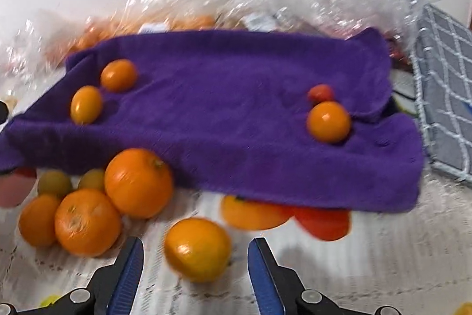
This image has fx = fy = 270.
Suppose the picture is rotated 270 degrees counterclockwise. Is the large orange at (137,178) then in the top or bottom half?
top
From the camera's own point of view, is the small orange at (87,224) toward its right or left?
left
